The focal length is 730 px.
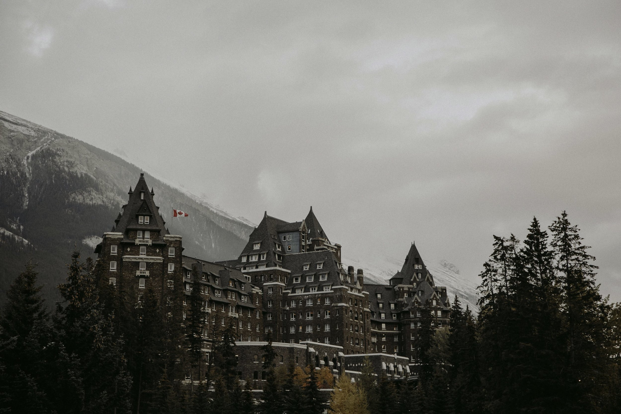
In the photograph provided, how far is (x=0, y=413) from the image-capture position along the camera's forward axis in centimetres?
6019

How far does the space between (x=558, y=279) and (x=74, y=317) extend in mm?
43906

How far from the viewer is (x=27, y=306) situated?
66.4 meters

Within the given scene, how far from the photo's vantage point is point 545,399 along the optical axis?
6238 cm

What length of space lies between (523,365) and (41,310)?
44.0 m

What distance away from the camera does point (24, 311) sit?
66.2 metres

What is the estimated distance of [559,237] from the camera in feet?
221

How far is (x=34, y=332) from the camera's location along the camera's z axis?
62.5 m

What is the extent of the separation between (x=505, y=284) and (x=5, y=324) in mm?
47410

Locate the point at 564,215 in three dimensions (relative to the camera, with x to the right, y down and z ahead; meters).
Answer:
(23.53, 0.75, 67.81)

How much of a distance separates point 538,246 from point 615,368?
15468 millimetres

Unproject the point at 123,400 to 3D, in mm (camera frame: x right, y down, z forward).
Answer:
(-18825, 19525, 73875)

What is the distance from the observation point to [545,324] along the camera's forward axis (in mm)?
65062

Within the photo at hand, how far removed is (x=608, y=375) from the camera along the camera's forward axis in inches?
2677

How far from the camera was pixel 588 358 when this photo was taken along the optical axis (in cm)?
6412

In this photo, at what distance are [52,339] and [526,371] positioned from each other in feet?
136

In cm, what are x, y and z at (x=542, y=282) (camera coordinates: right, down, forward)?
(2157, 702, 6831)

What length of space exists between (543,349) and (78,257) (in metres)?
42.8
